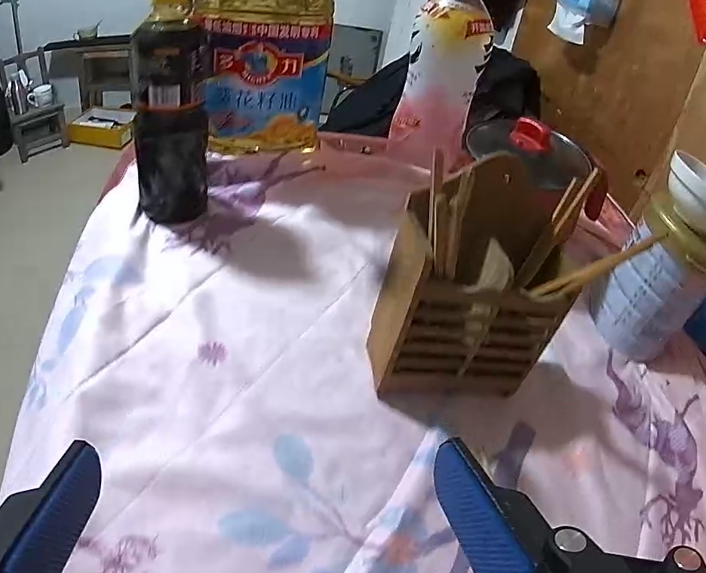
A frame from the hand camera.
At what distance from the camera does point [400, 117] appear, in m? No need to be exact.
0.62
At what distance from the camera does point [368, 364] appear, in m? No need to be exact.
0.41
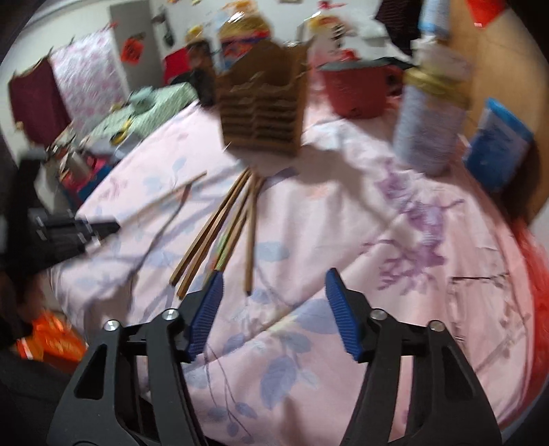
At what distance from the camera does point [286, 238] appear, in m? No need to be exact.
0.25
At what distance from the camera does point [113, 152] appear, in m? No need to be exact.
1.13
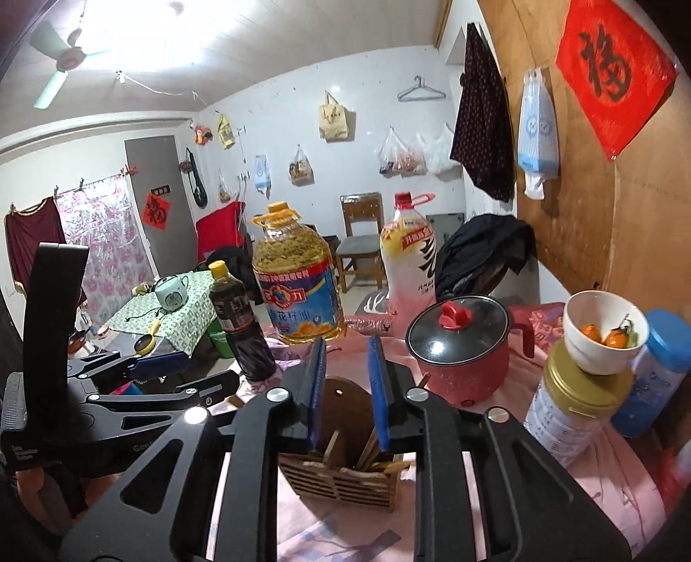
At what distance from the camera does point [541, 219] appear, in m? No need to be exact.
0.74
At what distance from the camera does point [245, 121] appear, in m? No need to be exact.
2.28
